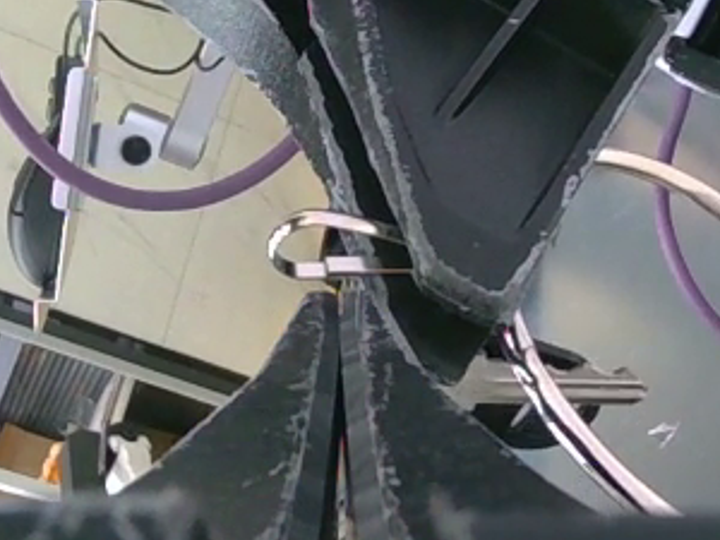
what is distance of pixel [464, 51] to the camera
I'd estimate 183 millimeters.
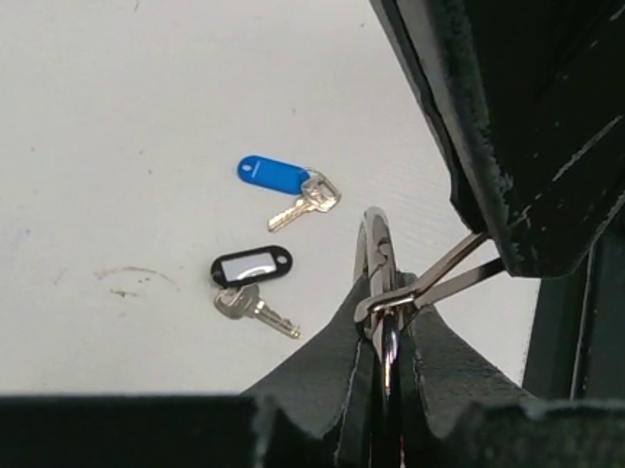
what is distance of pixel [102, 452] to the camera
I'd estimate 34 millimeters.
